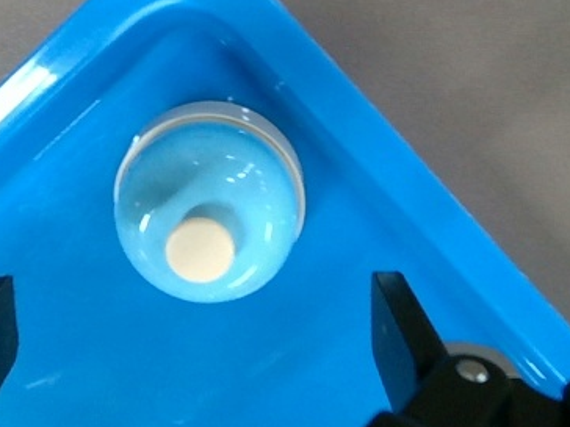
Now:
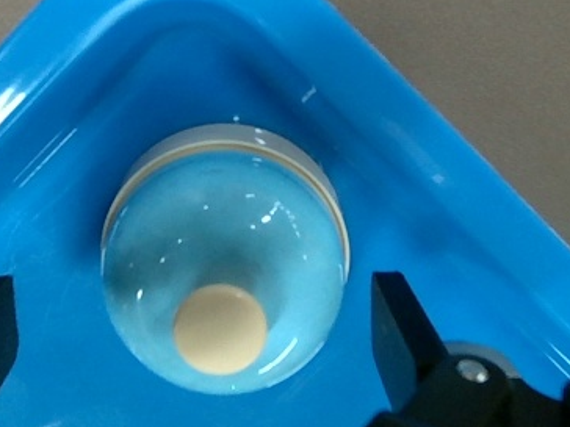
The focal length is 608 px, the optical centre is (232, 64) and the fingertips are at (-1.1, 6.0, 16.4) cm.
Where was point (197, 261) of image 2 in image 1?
[186, 201]
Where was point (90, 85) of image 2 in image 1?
[112, 67]
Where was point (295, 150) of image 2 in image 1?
[269, 126]
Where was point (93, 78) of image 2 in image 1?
[115, 62]
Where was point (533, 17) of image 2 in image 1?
[460, 33]
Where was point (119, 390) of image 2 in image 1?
[122, 302]
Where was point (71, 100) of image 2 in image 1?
[98, 78]
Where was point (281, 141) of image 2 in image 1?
[259, 118]
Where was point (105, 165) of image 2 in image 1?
[122, 126]
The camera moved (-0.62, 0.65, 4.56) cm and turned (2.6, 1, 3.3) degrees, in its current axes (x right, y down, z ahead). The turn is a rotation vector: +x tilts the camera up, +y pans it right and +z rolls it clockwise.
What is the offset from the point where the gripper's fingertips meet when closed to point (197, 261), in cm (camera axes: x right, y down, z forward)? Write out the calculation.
Same point in image 1: (186, 201)
Lens distortion: small
Without the rotation = (186, 201) rotated by (-2.6, -1, -3.3) degrees = (184, 233)
Disparity in y = 233 - 261 = -28 px
Pixels from centre = 233 - 64 = 169 px
Depth = (focal length · move down - pixels from centre · move ahead) / disparity = (608 · 0.65 - 169 · 4.56) / (-28) = (395.2 - 770.64) / (-28) = -375.44 / (-28) = 13.4 cm
Right of the camera = (x - centre x) · depth / focal length = (197 - 232) · 13.4 / 608 = -0.8 cm
Down from the camera = (y - centre y) · depth / focal length = (261 - 64) · 13.4 / 608 = 4.3 cm
From the fingertips = (right, down, depth) - fingertips = (-0.8, 4.3, 13.4) - (-1.1, 6.0, 16.4) = (0.3, -1.7, -3.0) cm
Would closing now pinch that exact spot? no
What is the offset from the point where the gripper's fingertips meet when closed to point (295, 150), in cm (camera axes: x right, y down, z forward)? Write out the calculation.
Same point in image 1: (269, 126)
Lens distortion: small
Without the rotation = (269, 126) rotated by (-2.6, -1, -3.3) degrees = (263, 152)
Disparity in x = 263 - 295 = -32 px
Pixels from centre = 263 - 232 = 31 px
Depth = (focal length · move right - pixels from centre · move ahead) / disparity = (608 · (-0.62) - 31 · 4.56) / (-32) = (-376.96 - 141.36) / (-32) = -518.32 / (-32) = 16.2 cm
Right of the camera = (x - centre x) · depth / focal length = (295 - 232) · 16.2 / 608 = 1.7 cm
Down from the camera = (y - centre y) · depth / focal length = (150 - 64) · 16.2 / 608 = 2.3 cm
From the fingertips = (right, down, depth) - fingertips = (1.7, 2.3, 16.2) - (-1.1, 6.0, 16.4) = (2.8, -3.7, -0.2) cm
Would closing now pinch that exact spot? no
